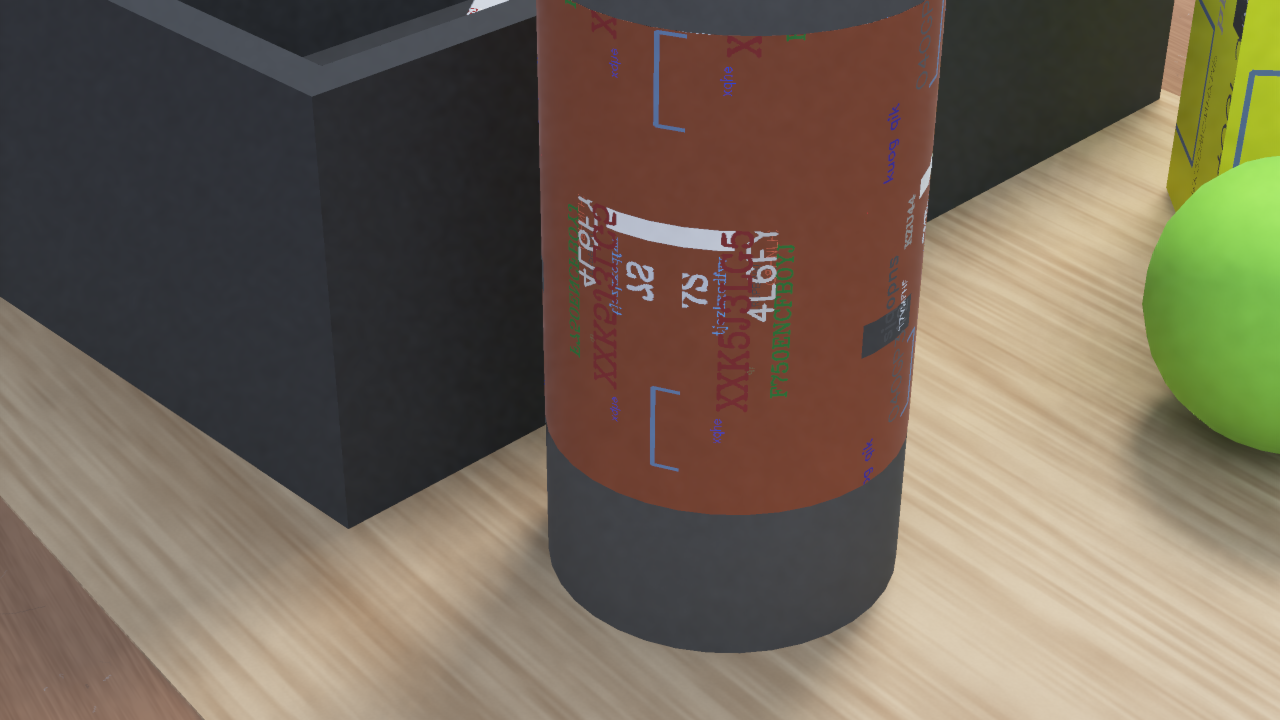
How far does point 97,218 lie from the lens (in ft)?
1.819

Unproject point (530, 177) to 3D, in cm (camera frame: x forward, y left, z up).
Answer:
(51.9, 2.8, 4.7)

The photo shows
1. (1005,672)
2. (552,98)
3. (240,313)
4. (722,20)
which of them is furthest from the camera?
(240,313)

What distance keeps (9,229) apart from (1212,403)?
345 millimetres

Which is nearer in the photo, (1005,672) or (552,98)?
(552,98)

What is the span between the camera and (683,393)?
0.442 m

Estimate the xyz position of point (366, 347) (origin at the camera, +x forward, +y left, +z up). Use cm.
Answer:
(49.9, 6.7, 0.3)

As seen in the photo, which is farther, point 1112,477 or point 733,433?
point 1112,477

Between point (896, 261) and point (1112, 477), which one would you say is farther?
point (1112, 477)

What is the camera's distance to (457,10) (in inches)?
32.04

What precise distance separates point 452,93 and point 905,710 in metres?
0.180

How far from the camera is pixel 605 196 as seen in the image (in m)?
0.427

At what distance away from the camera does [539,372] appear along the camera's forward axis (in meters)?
0.551

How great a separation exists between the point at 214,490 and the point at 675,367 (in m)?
0.156

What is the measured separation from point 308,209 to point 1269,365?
0.241 meters

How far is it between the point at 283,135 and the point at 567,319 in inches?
3.18

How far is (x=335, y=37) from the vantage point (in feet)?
2.560

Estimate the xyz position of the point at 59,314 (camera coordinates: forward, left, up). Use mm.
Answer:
(595, 170, 13)

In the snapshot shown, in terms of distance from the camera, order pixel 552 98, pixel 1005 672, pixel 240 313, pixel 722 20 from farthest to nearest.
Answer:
pixel 240 313 > pixel 1005 672 > pixel 552 98 > pixel 722 20

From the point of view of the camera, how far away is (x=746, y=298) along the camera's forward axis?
16.85 inches

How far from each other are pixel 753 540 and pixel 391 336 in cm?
10.8

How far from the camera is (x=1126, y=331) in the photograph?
607 mm

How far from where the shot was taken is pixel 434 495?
0.532m
